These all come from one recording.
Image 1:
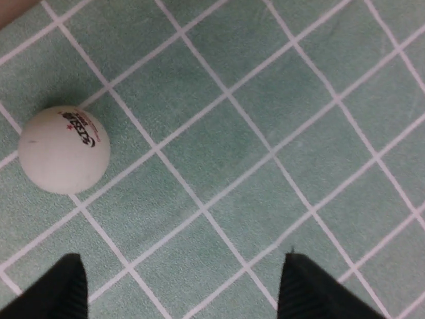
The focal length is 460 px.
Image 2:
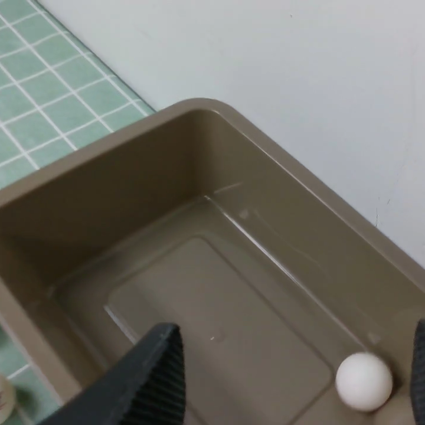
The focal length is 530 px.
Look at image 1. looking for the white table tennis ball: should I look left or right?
left
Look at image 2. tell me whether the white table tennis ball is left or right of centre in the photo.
right
